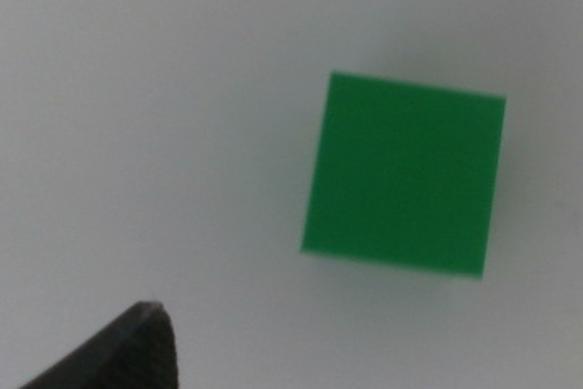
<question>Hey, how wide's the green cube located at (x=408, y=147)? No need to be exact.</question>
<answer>approximately 52 millimetres</answer>
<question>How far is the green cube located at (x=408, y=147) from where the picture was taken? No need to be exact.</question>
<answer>approximately 220 millimetres</answer>
